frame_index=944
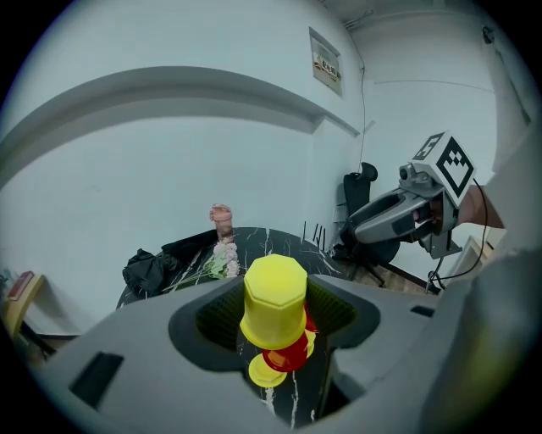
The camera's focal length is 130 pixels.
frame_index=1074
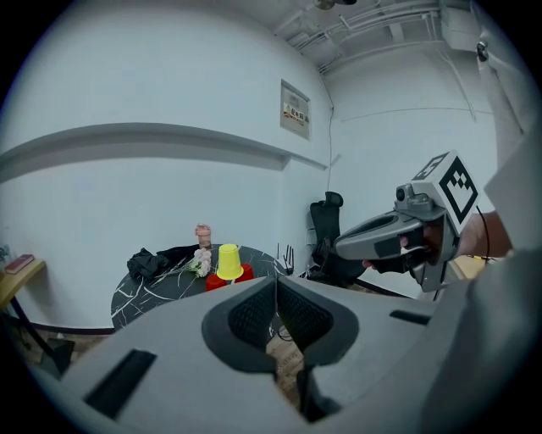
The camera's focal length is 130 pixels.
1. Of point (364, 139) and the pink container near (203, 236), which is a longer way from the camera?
point (364, 139)
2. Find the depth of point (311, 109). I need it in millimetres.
1205 mm
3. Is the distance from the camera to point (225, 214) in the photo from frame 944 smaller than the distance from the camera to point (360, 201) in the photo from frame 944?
yes
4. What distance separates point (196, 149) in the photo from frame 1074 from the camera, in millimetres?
745 mm
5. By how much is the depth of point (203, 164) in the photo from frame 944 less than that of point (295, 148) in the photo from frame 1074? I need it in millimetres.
545 mm
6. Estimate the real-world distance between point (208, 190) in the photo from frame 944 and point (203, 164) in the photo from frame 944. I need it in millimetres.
131 mm
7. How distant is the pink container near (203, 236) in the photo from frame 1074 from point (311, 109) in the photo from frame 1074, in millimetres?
1683 mm
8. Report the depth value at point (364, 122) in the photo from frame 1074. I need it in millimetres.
1137 mm
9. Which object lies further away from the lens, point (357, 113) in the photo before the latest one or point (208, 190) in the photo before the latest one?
point (357, 113) in the photo before the latest one
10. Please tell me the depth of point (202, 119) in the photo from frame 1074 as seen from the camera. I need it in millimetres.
599 mm
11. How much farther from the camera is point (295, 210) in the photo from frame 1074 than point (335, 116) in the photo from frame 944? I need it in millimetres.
541 mm
